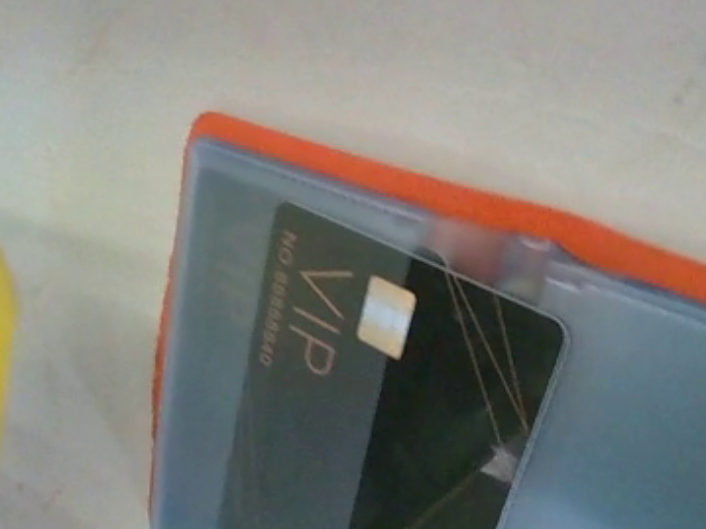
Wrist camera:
Which is closer to the camera if you compare point column 307, row 303 and point column 537, row 341?
=> point column 537, row 341
I'd like the distance from the camera to point column 225, row 71. Answer in metres.
=> 0.147 m
Tell me the distance from the viewpoint to point column 360, row 522. Answer in metres.
=> 0.139 m
Range to point column 439, row 58, in metres?
=> 0.122 m
Need to know if point column 679, row 20 is further from the camera than point column 10, row 195.
=> nope
Now find how far point column 679, row 20 is from point column 10, row 195. Answer in metres.
=> 0.157 m
How far is it from point column 225, row 71 over to point column 307, row 303, in metres?
=> 0.046 m
